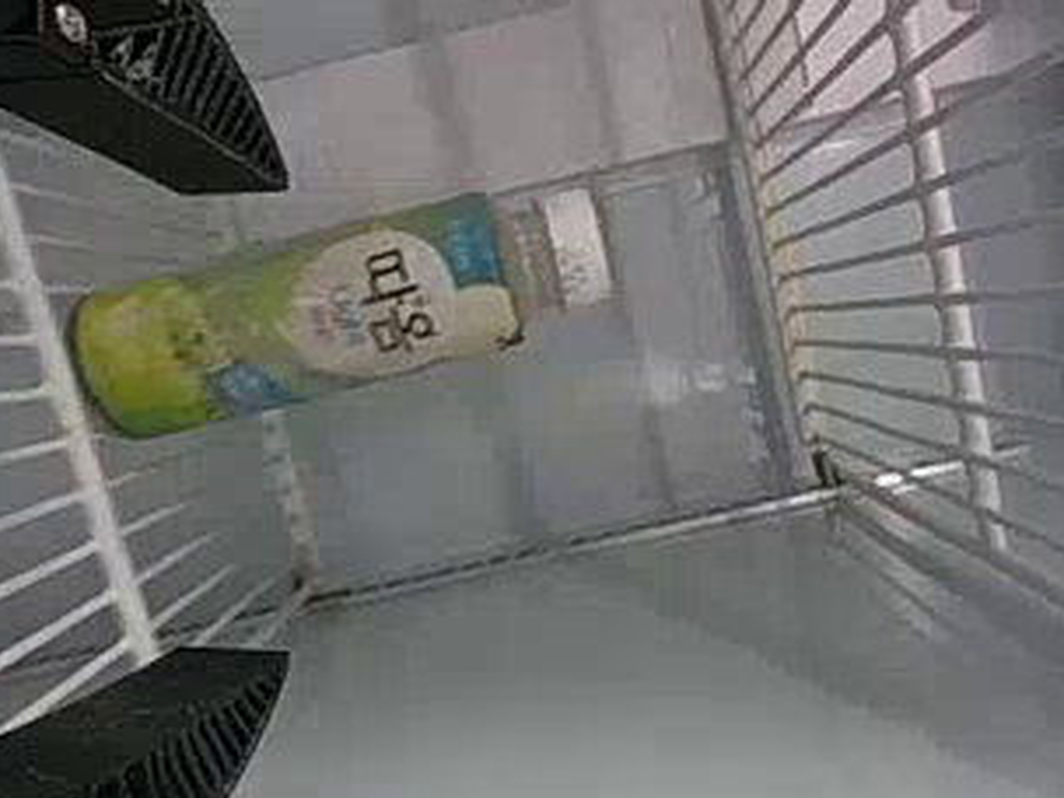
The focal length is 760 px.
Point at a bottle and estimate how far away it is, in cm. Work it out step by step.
Position in the image: (323, 313)
Edge pixels: (80, 376), (551, 252)
Size in pixels = sqrt((551 - 80)^2 + (376 - 252)^2) = 487 px
Real size: about 15.9 cm
Distance from the camera = focal length * real size / size in pixels = 760 * 15.9 / 487 = 24.8 cm
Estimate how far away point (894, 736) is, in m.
0.18
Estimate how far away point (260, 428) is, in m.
0.41
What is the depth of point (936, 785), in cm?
16.3
